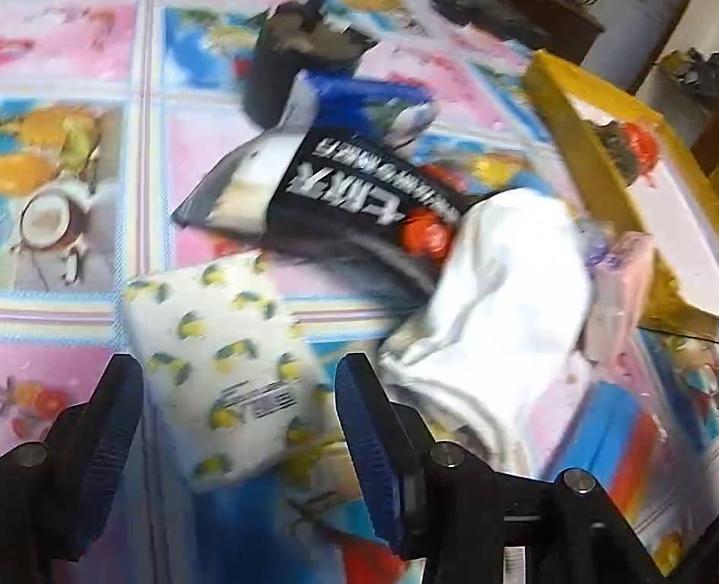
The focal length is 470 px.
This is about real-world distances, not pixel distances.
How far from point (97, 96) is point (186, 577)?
23.8 centimetres

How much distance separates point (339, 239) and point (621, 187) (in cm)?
25.7

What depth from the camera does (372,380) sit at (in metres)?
0.109

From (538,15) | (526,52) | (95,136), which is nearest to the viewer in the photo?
(95,136)

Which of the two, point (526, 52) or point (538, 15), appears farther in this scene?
point (538, 15)

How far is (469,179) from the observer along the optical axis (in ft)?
0.991

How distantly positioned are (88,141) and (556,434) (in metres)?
0.273

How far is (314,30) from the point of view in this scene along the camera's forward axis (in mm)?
228

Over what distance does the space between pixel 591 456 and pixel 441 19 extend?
1.656 ft

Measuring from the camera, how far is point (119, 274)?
167 mm

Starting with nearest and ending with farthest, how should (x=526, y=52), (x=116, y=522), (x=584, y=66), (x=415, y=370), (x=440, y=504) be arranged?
1. (x=440, y=504)
2. (x=116, y=522)
3. (x=415, y=370)
4. (x=526, y=52)
5. (x=584, y=66)

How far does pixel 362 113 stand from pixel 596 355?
0.184m

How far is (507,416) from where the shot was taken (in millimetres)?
162

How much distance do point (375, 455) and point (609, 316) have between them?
7.69 inches

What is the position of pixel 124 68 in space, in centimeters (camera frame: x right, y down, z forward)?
(-13.7, -13.7, 23.6)

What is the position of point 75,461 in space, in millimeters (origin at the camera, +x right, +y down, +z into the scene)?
(-48, 32, 69)

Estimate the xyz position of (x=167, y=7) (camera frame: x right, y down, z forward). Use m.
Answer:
(-0.140, -0.225, 0.298)

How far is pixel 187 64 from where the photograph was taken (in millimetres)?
260

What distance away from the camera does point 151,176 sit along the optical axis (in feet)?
0.654

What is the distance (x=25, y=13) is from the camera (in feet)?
0.766

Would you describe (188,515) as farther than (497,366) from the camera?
No

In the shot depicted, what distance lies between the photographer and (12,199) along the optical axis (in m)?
0.160
